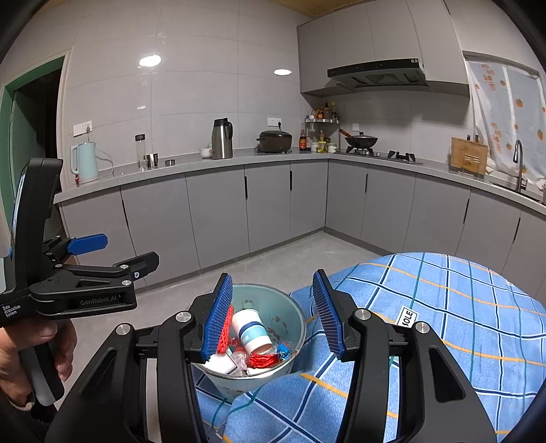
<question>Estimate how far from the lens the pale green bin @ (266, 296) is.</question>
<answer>around 0.42 m</answer>
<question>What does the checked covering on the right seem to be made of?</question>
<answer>Fabric</answer>
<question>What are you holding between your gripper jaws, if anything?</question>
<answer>Nothing</answer>
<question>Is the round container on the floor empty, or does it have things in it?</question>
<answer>It has several items in it.</answer>
